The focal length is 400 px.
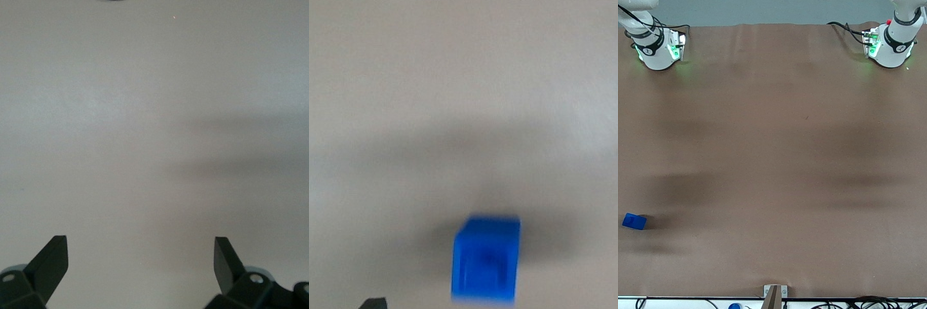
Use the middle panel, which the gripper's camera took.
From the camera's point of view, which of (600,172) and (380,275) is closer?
(600,172)

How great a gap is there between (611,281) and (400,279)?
0.188 meters

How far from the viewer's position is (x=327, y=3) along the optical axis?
366 mm

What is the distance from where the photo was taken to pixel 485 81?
1.134ft

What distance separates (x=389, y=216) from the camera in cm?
36.6

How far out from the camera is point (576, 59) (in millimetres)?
330

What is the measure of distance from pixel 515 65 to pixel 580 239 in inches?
6.42

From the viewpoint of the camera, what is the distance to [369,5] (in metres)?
0.360

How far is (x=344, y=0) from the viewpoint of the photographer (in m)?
0.363

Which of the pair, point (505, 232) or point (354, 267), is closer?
point (505, 232)

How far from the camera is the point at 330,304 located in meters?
0.380

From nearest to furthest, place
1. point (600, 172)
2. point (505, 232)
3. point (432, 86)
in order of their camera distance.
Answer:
point (505, 232) < point (600, 172) < point (432, 86)

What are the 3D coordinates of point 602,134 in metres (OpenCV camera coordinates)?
(0.121, -0.018, 0.329)

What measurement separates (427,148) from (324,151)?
0.299ft

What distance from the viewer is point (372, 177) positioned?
36.7 cm

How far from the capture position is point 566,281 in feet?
1.118

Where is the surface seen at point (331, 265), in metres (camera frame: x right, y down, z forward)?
(-0.116, 0.100, 0.378)

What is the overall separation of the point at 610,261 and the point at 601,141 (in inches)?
4.22

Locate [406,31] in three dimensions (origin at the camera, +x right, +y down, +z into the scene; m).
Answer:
(-0.048, -0.106, 0.356)

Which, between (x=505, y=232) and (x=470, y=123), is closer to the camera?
(x=505, y=232)

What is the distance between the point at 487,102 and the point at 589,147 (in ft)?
0.320

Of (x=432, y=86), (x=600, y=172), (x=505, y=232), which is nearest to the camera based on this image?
(x=505, y=232)

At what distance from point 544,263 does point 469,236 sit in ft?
0.294
